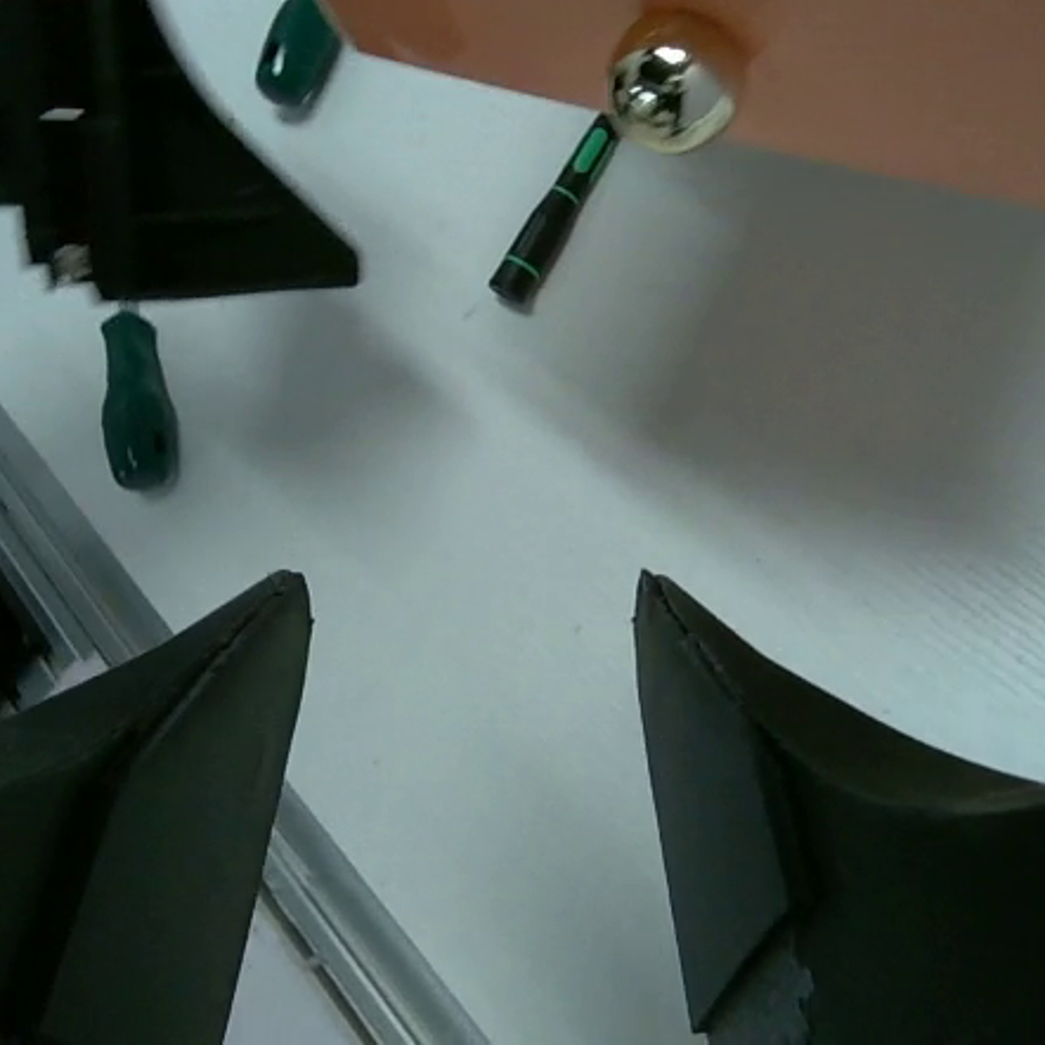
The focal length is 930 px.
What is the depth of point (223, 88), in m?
0.50
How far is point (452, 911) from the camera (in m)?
0.35
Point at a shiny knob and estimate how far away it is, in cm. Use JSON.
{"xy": [679, 74], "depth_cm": 14.7}
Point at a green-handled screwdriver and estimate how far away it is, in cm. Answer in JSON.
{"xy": [138, 400], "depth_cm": 44.9}
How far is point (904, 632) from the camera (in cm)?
30.4
